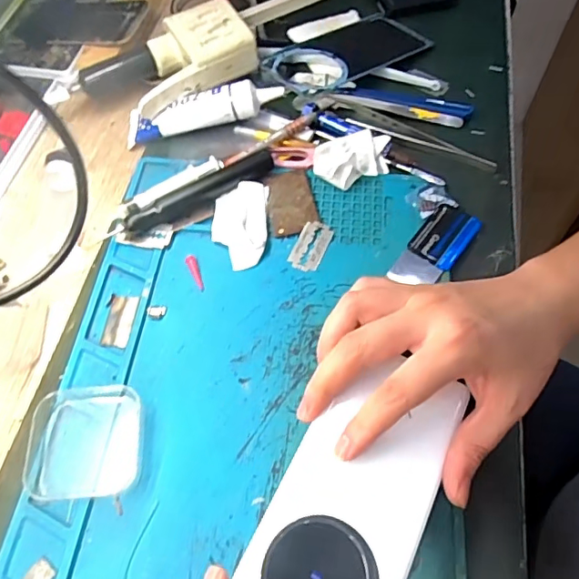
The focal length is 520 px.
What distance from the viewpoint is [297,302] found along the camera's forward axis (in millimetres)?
363

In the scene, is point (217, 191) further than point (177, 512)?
Yes

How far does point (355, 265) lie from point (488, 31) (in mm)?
307

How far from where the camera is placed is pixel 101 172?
43.7cm

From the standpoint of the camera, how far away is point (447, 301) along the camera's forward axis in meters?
0.282

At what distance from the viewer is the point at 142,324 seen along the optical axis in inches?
13.93

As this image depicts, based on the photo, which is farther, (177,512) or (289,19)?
(289,19)

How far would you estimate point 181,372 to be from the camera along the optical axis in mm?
338

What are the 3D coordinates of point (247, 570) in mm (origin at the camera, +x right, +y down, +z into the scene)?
(-21, 141, 262)

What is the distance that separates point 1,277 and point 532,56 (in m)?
1.345

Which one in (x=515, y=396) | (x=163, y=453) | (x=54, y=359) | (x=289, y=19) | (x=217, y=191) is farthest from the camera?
(x=289, y=19)

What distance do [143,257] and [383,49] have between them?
0.315 metres

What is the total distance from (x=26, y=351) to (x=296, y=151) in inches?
9.93

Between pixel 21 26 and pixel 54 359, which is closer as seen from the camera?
pixel 54 359

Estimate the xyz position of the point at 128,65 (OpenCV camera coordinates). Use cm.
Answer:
(-14.0, -19.5, 45.5)

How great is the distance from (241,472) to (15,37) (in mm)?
482

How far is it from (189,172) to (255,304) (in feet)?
0.389

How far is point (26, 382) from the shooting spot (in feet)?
1.122

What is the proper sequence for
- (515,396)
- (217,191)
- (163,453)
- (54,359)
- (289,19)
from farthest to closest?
(289,19) > (217,191) > (54,359) > (163,453) > (515,396)

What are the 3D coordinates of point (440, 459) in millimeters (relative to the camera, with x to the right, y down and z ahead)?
(82, 93, 286)

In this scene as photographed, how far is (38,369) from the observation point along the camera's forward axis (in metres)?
0.347

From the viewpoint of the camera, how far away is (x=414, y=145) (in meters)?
0.428

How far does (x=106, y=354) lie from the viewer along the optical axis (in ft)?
1.130
